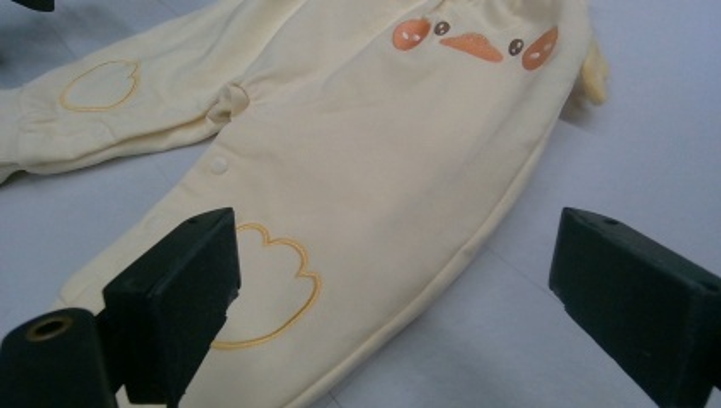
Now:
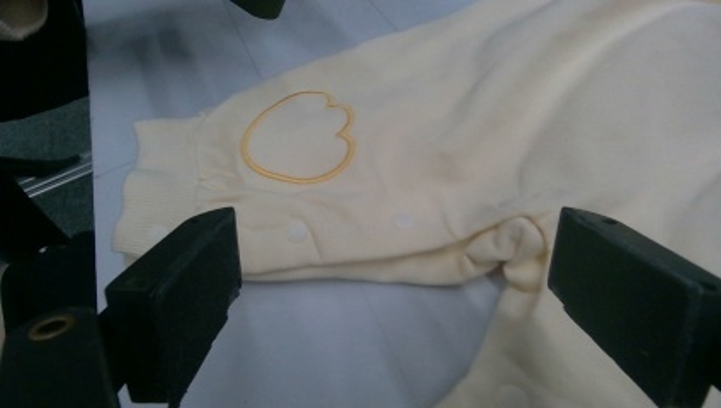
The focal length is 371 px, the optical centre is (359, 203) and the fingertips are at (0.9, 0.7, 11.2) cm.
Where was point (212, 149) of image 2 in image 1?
[32, 99]
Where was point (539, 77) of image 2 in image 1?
[260, 23]
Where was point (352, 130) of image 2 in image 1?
[138, 72]
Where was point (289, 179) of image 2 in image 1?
[96, 109]
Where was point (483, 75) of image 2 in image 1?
[225, 28]
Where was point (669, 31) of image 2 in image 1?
out of view
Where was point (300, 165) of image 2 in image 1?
[102, 99]
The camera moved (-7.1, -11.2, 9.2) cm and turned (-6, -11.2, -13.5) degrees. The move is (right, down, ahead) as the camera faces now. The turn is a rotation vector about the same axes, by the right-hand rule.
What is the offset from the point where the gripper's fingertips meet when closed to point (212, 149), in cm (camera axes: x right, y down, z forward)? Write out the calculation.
In image 1: (32, 99)
Lens distortion: small
With the camera's turn undone = (32, 99) rotated by (6, 11.2, 13.5) degrees = (165, 13)
Shift in y = 13 - 149 = -136 px
Pixels from centre = 13 - 203 = -190 px
Depth = (focal length * move down - pixels from centre * move ahead) / shift = (371 * (-11.2) - (-190) * 9.2) / (-136) = (-4155.2 - (-1748)) / (-136) = -2407.2 / (-136) = 17.7 cm
Right of the camera = (x - centre x) * depth / focal length = (212 - 359) * 17.7 / 371 = -7.0 cm
Down from the camera = (y - centre y) * depth / focal length = (149 - 203) * 17.7 / 371 = -2.6 cm
From the fingertips = (right, down, depth) - fingertips = (-7.0, -2.6, 17.7) - (0.9, 0.7, 11.2) = (-7.9, -3.3, 6.5) cm
Between the fingers? no
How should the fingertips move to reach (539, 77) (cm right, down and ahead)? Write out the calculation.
In image 1: (260, 23)
Lens distortion: small
With the camera's turn undone = (260, 23) rotated by (6, 11.2, 13.5) degrees = (381, -34)
Shift in x = 381 - 539 = -158 px
Pixels from centre = 381 - 359 = 22 px
Depth = (focal length * move right - pixels from centre * move ahead) / shift = (371 * (-7.1) - 22 * 9.2) / (-158) = (-2634.1 - 202.4) / (-158) = -2836.5 / (-158) = 18.0 cm
Right of the camera = (x - centre x) * depth / focal length = (539 - 359) * 18.0 / 371 = 8.7 cm
Down from the camera = (y - centre y) * depth / focal length = (77 - 203) * 18.0 / 371 = -6.1 cm
From the fingertips = (right, down, depth) - fingertips = (8.7, -6.1, 18.0) - (0.9, 0.7, 11.2) = (7.8, -6.8, 6.8) cm
Between the fingers? no
